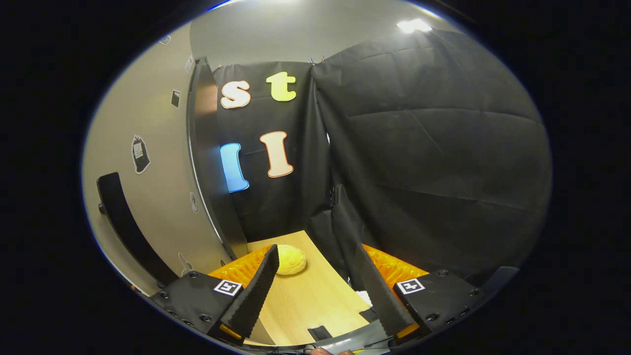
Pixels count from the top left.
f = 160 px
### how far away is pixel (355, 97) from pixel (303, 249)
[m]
In the real scene, pixel (303, 249) and pixel (355, 97) are separated by 0.942 meters, point to point.

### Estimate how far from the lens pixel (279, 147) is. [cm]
Pixel (279, 147) lies at roughly 95.7 centimeters from the camera.

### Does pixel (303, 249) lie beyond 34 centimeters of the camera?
yes

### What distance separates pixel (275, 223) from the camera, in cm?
The camera sees pixel (275, 223) at a depth of 102.7 centimeters.

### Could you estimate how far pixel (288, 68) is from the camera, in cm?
The distance between the lens and pixel (288, 68) is 87.5 centimeters.

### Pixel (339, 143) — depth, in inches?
Measured from the camera, pixel (339, 143) is 34.2 inches away.

